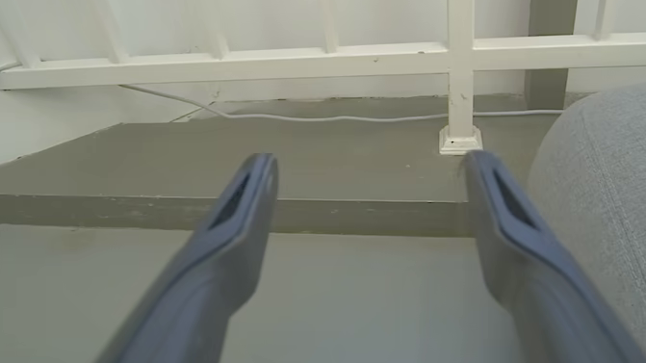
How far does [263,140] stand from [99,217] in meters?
0.32

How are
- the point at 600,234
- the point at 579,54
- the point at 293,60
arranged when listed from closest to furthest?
the point at 600,234 < the point at 579,54 < the point at 293,60

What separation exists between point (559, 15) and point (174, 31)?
773mm

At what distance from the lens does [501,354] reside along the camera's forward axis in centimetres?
57.3

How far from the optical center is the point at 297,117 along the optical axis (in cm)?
94.5

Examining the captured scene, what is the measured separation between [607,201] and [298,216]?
1.650ft

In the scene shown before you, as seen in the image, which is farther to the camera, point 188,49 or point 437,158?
point 188,49

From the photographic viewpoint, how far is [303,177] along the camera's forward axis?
78.4 centimetres

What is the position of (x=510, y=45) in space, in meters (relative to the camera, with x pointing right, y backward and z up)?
(0.273, -0.656, 0.196)

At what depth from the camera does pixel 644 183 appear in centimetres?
30.4

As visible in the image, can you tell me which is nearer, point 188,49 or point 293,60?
point 293,60

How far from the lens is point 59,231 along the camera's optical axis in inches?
35.19

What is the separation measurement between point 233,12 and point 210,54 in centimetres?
23.7

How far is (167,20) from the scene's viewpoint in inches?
39.23

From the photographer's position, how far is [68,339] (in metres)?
0.71

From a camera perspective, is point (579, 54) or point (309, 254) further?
point (309, 254)

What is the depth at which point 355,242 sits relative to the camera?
74.9 cm

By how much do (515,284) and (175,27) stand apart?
41.30 inches

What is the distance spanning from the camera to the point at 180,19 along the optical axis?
39.17 inches

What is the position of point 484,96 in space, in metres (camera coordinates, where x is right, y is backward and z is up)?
(0.327, -0.927, 0.170)

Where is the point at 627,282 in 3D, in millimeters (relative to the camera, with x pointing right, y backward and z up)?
(177, -270, -59)

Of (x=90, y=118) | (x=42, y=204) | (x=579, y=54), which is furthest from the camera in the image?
(x=90, y=118)

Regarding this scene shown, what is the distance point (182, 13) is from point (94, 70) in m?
0.25
